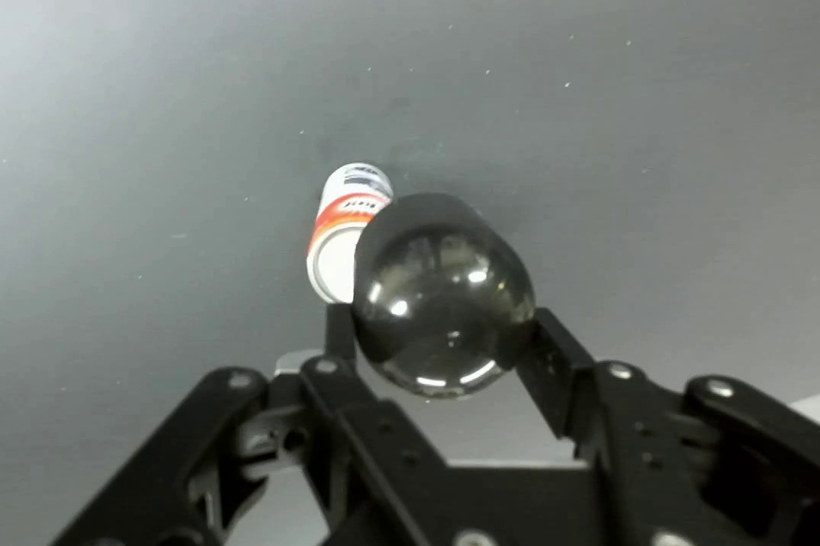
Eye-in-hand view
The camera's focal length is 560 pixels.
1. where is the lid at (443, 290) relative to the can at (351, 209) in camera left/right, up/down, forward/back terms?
right by 20 millimeters / down by 40 millimeters / back by 161 millimeters
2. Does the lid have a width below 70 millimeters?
yes
